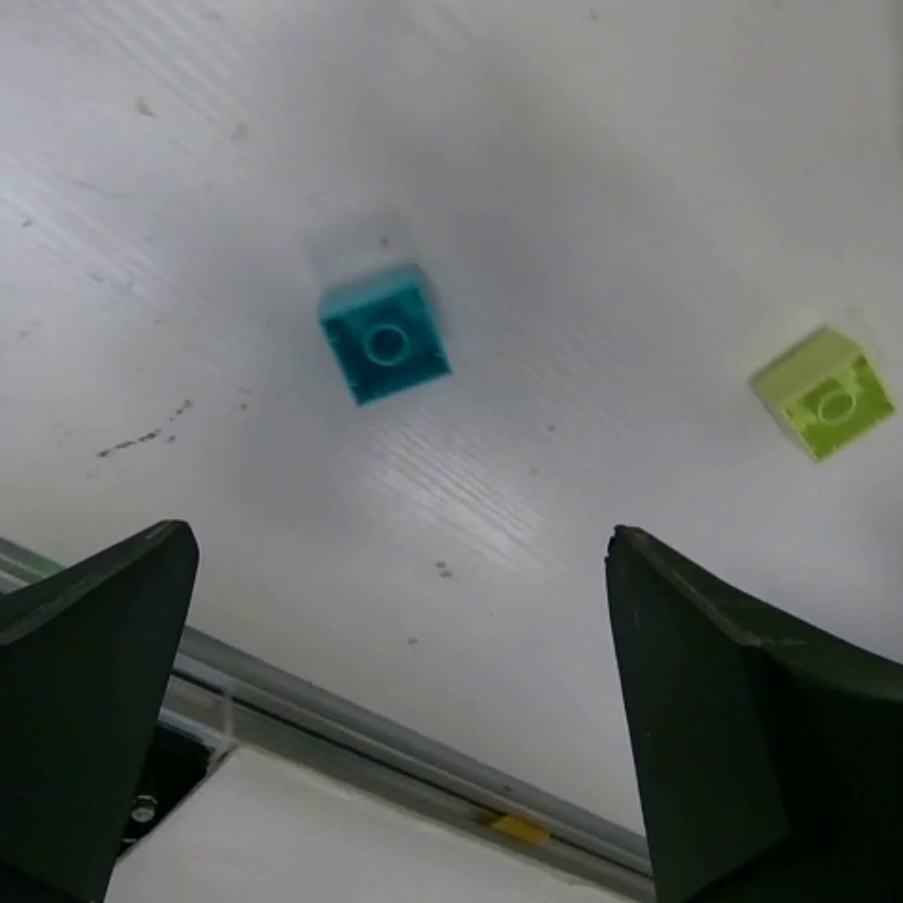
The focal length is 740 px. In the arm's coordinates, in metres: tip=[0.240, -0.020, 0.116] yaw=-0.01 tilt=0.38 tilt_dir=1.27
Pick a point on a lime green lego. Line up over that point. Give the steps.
Lime green lego: at (824, 394)
Spot straight below the gripper: (367, 368)
Gap right in the image: about 0.152 m
Gap up in the image: about -0.014 m
Image right, in the arm's axes = (cos(yaw), sin(yaw)) = (cos(-0.01), sin(-0.01)) = (1.000, -0.010)
Image up, in the arm's axes = (-sin(yaw), cos(yaw)) = (0.010, 1.000)
Move = gap right * image right + gap up * image up = 0.152 * (1.000, -0.010) + (-0.014) * (0.010, 1.000) = (0.152, -0.016) m
Goal = tip + move = (0.240, -0.020) + (0.152, -0.016) = (0.392, -0.036) m
Length of the move = sqrt(0.152^2 + (-0.016)^2) = 0.153 m
Lined up before the move (within 0.02 m)? 0.153 >= 0.02, so no
